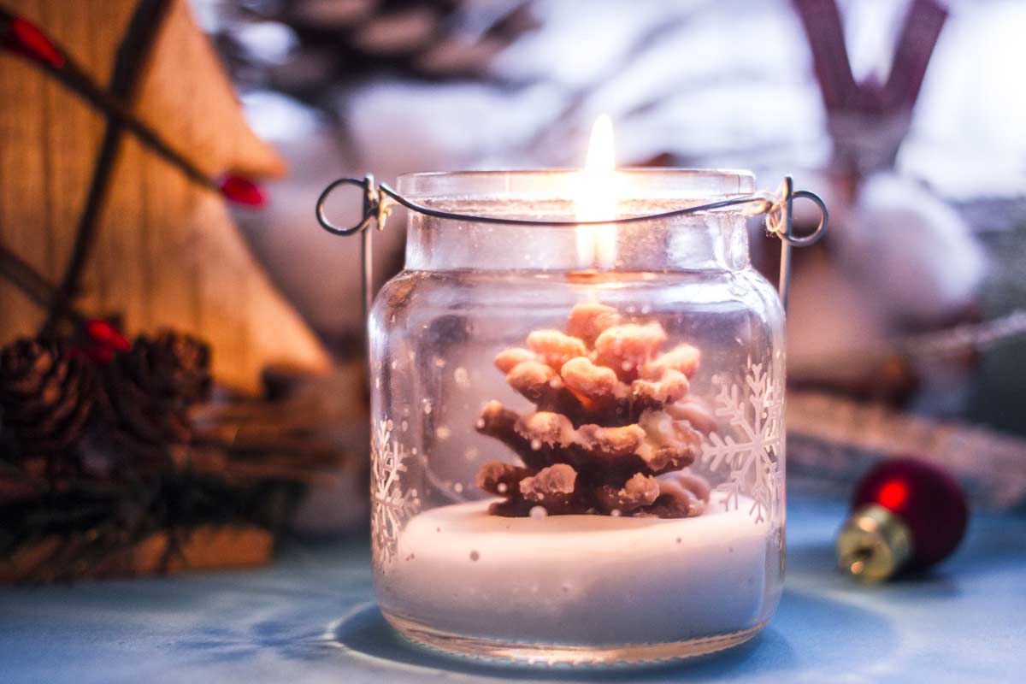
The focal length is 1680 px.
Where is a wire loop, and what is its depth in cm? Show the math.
Location: (751, 206)
Edges: (316, 210), (825, 222)
Size in the image = √((825 - 316)² + (222 - 210)²) = 509 px
Actual size ≈ 10.3 cm
Depth = focal length × actual size / size in the image = 1680 × 10.3 / 509 = 34.0 cm
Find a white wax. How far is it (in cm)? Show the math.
Location: (580, 576)
Edges: (386, 574), (764, 576)
Size in the image = √((764 - 386)² + (576 - 574)²) = 378 px
Actual size ≈ 6.9 cm
Depth = focal length × actual size / size in the image = 1680 × 6.9 / 378 = 30.7 cm
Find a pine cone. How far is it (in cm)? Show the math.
Location: (598, 421)
Edges: (479, 432), (704, 409)
Size in the image = √((704 - 479)² + (432 - 409)²) = 226 px
Actual size ≈ 4.2 cm
Depth = focal length × actual size / size in the image = 1680 × 4.2 / 226 = 31.2 cm
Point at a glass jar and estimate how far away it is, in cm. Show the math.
Location: (579, 423)
Edges: (574, 173), (583, 662)
Size in the image = √((583 - 574)² + (662 - 173)²) = 489 px
Actual size ≈ 9.2 cm
Depth = focal length × actual size / size in the image = 1680 × 9.2 / 489 = 31.6 cm
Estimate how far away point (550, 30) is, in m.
0.476
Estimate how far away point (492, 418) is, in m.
0.317
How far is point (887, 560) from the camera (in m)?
0.378
